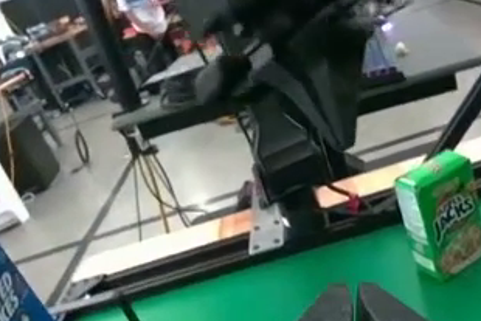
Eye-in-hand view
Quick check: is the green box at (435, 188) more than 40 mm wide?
yes
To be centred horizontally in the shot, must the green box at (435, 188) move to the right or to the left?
left
